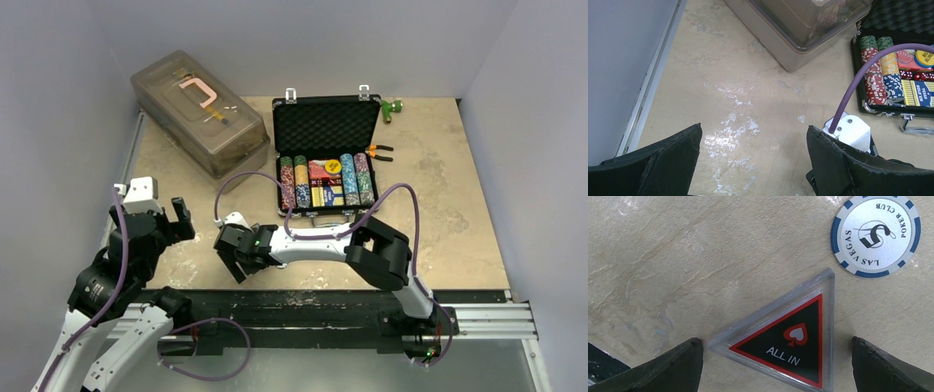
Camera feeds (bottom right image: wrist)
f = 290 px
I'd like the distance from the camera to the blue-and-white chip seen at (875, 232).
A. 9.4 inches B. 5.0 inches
B
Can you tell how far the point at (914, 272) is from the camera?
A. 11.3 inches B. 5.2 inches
B
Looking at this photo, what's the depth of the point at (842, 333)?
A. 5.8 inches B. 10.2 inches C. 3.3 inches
A
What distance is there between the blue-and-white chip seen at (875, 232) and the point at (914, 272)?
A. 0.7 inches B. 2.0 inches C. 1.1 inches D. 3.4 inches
C
